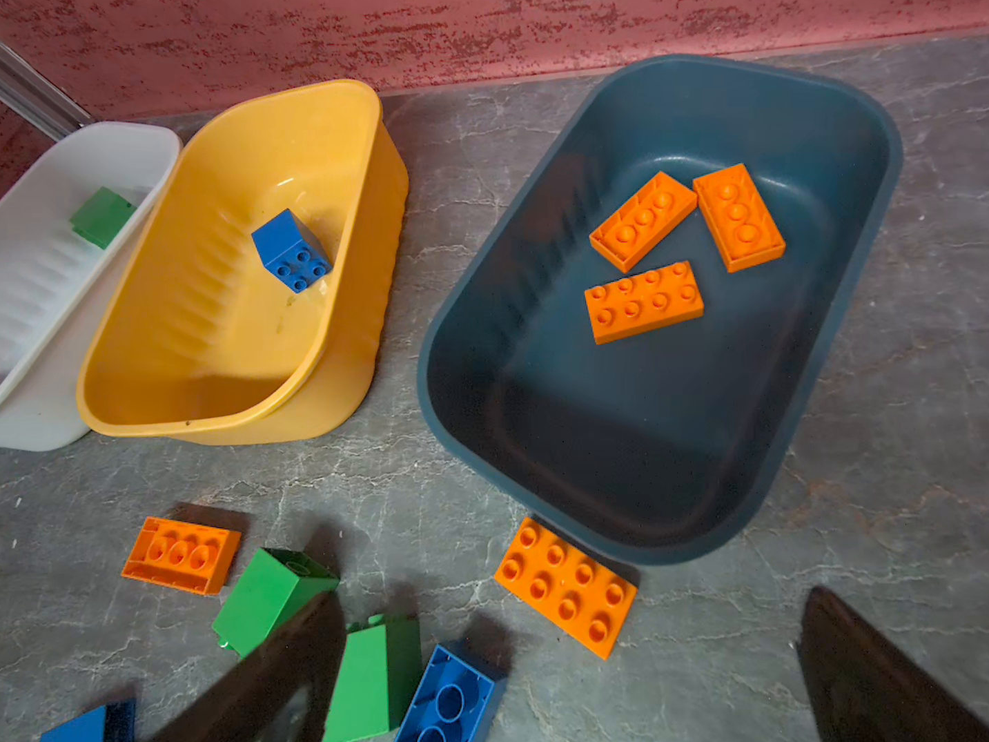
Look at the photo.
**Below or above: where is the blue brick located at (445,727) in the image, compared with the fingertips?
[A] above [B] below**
B

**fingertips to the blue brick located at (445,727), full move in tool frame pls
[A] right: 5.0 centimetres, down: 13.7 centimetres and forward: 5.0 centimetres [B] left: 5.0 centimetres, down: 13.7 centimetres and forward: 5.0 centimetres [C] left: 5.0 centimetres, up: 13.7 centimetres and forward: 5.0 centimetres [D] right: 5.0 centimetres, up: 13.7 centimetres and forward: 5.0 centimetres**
B

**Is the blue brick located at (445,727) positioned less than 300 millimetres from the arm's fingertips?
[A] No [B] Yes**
B

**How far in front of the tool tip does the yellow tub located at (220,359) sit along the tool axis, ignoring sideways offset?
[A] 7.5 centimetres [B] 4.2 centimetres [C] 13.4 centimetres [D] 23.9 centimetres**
D

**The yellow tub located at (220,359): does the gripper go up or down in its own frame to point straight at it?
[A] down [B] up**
A

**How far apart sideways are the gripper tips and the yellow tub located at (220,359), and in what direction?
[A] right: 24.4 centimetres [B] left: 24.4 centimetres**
B

